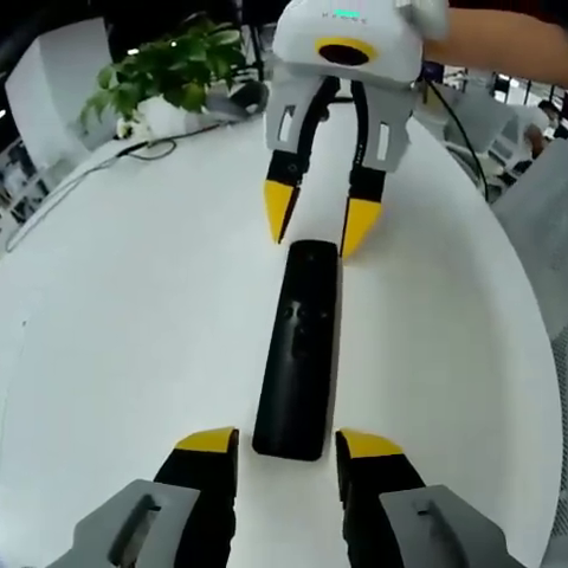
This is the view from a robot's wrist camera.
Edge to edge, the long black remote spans 4 cm.
